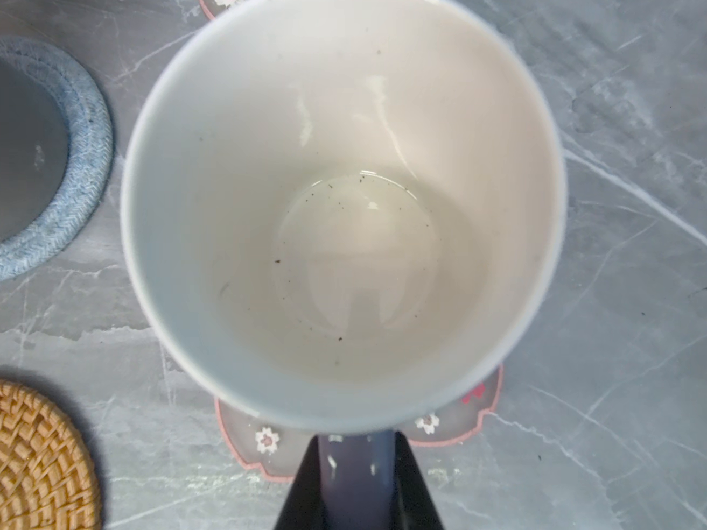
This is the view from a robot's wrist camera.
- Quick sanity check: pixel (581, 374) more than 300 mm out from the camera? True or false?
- False
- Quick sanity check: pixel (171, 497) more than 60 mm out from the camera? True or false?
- True
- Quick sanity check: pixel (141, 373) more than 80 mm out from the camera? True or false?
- True
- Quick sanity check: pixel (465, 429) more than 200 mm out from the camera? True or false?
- False
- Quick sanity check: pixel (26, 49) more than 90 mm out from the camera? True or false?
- True
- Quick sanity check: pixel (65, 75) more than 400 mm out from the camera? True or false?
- False
